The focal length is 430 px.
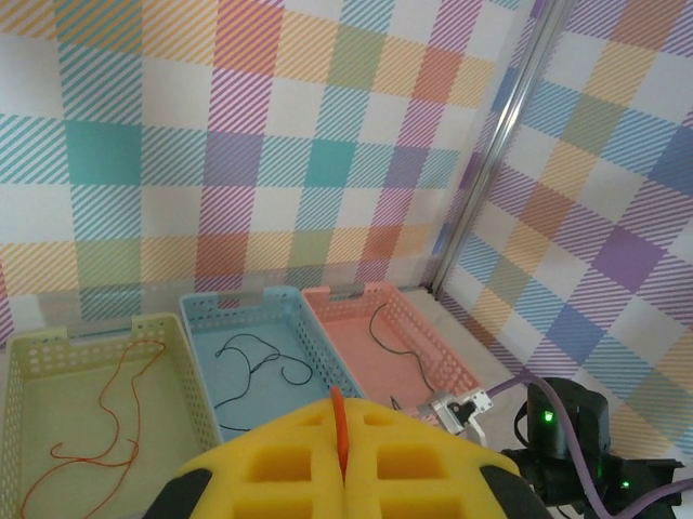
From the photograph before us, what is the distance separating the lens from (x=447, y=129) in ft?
2.746

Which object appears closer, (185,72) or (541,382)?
(541,382)

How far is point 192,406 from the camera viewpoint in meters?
0.578

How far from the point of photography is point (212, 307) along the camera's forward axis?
71.2cm

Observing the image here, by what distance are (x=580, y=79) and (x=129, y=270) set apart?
0.849m

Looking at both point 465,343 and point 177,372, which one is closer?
point 177,372

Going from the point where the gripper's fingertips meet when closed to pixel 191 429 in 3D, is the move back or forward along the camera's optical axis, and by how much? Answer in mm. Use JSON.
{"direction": "forward", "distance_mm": 484}

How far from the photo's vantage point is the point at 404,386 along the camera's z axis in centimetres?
74.6

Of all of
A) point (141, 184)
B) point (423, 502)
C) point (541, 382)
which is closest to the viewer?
point (423, 502)

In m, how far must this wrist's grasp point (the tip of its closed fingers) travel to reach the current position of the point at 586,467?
0.380

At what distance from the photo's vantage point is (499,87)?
2.764 feet

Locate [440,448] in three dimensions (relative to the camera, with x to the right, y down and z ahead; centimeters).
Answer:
(1.6, 3.1, 6.9)

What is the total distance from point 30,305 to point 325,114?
0.535 m

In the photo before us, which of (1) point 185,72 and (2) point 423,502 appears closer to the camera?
(2) point 423,502

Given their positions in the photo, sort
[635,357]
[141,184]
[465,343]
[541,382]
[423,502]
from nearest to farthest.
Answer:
[423,502], [541,382], [141,184], [635,357], [465,343]

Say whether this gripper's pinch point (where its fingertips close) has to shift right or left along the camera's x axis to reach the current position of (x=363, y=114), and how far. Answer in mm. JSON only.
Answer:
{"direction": "right", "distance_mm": 38}

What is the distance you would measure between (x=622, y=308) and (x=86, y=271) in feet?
2.904

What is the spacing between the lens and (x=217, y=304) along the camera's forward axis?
715 millimetres

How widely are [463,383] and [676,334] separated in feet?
1.128

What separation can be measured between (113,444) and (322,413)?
1.864ft

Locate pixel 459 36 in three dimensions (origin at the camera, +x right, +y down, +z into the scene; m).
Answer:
(0.206, -0.388, 0.728)

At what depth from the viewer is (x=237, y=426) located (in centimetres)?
60.0

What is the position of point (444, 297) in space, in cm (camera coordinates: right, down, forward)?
(26.6, 9.4, 108.8)

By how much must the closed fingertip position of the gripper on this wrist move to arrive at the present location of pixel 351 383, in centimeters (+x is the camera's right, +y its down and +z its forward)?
(1.5, 14.4, 52.9)

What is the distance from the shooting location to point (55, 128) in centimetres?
51.8

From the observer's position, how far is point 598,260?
0.765 metres

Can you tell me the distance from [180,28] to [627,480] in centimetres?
68.8
